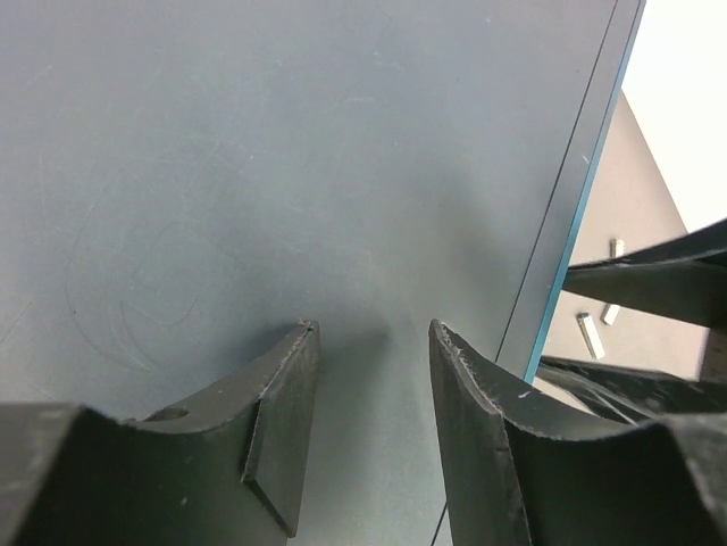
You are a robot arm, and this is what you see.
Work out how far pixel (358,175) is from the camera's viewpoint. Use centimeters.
17.1 centimeters
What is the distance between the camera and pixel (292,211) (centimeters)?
15.9 centimeters
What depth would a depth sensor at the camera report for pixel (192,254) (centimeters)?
14.3 centimeters
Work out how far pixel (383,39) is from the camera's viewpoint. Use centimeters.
18.6 centimeters
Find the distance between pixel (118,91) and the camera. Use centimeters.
14.3 centimeters
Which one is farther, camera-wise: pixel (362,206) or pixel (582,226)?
pixel (582,226)
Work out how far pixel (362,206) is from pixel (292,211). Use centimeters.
2.8 centimeters
